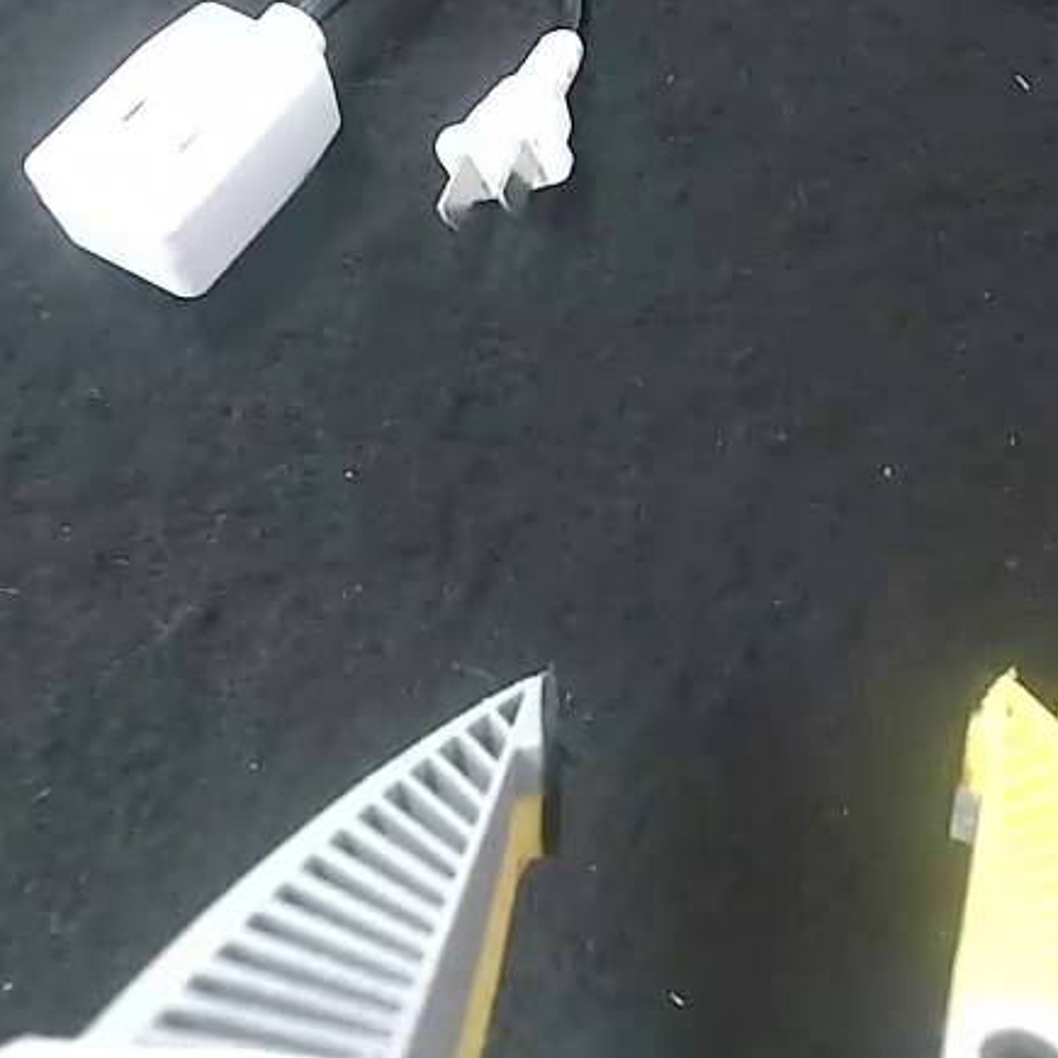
Tell me how long the white plug at pixel x=171, y=166 is, end to end.
Answer: 2.2 in
